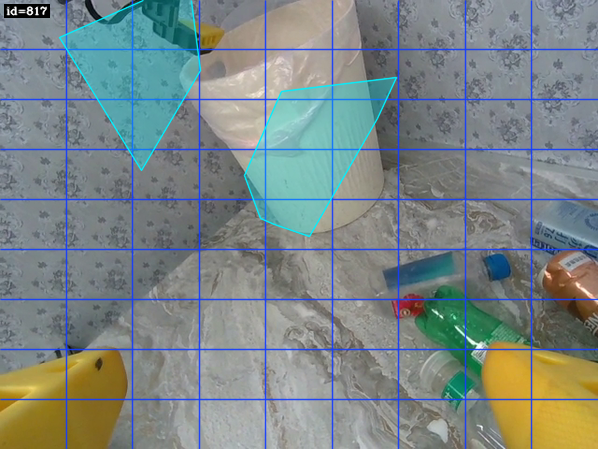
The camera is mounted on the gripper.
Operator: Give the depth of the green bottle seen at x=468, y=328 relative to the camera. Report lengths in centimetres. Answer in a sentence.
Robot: Along the camera's viewing axis, the green bottle seen at x=468, y=328 is 36.4 cm out.
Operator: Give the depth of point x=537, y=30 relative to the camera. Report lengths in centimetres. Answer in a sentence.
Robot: The distance from the camera to point x=537, y=30 comes out to 47.3 cm.
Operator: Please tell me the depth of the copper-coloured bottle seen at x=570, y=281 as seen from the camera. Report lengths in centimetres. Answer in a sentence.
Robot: The estimated depth of the copper-coloured bottle seen at x=570, y=281 from the camera is 36.5 cm.
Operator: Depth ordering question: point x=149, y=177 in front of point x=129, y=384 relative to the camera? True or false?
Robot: false
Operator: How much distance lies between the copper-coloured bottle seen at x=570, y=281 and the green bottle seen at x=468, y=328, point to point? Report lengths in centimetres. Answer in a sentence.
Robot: Measured in 3D, the distance from the copper-coloured bottle seen at x=570, y=281 to the green bottle seen at x=468, y=328 is 11.4 cm.
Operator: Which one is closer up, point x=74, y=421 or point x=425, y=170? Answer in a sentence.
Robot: Of point x=74, y=421 and point x=425, y=170, nearest the camera position is point x=74, y=421.
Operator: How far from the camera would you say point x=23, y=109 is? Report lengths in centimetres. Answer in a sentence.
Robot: The range from the camera to point x=23, y=109 is 52.5 cm.
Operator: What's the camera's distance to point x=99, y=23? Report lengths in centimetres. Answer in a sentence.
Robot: In this image, the depth of point x=99, y=23 is roughly 55.3 cm.
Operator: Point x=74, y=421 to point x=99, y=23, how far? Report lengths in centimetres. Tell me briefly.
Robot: Straight-line distance, point x=74, y=421 to point x=99, y=23: 64.7 cm.
